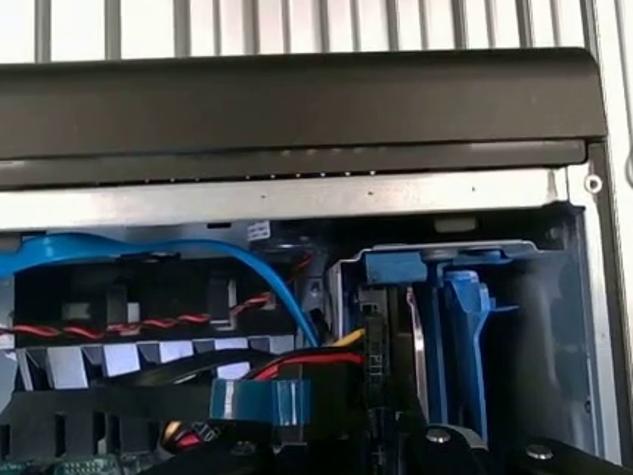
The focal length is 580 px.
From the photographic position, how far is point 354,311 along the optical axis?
0.178m

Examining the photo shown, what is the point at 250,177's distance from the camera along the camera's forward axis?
0.157 m

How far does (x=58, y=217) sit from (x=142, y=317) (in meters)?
0.070

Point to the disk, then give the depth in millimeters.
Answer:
(437, 325), 205 millimeters

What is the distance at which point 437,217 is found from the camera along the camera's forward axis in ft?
0.531

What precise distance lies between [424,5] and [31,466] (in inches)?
13.13

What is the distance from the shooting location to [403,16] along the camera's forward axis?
34.8 centimetres

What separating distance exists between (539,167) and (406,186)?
0.038 m

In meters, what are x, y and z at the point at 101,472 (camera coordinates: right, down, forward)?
(-0.109, 0.119, 0.295)

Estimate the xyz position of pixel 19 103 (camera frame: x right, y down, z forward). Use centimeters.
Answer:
(-7.9, -3.6, 15.6)

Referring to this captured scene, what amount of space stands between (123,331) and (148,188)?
0.078 meters

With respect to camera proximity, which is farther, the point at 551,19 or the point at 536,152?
the point at 551,19

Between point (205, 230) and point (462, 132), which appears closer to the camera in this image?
point (462, 132)

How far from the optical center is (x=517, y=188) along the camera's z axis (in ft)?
0.518

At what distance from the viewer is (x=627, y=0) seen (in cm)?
35.1

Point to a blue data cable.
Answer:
(80, 248)

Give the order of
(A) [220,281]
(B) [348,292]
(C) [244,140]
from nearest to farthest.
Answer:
(C) [244,140], (B) [348,292], (A) [220,281]

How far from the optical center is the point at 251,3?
0.345 m

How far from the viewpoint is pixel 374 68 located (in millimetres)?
160
